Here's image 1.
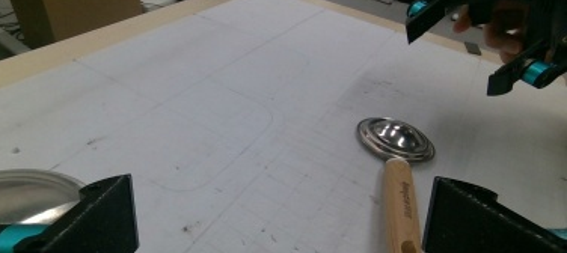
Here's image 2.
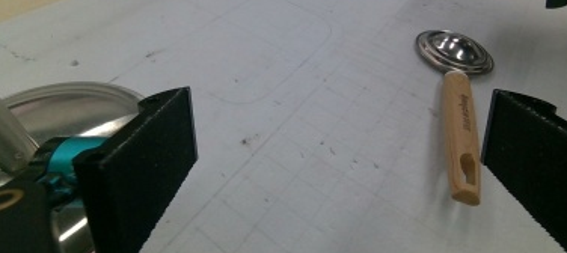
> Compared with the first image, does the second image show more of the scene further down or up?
down
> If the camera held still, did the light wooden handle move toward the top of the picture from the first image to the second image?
yes
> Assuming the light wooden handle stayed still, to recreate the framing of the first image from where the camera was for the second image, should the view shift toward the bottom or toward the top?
toward the top
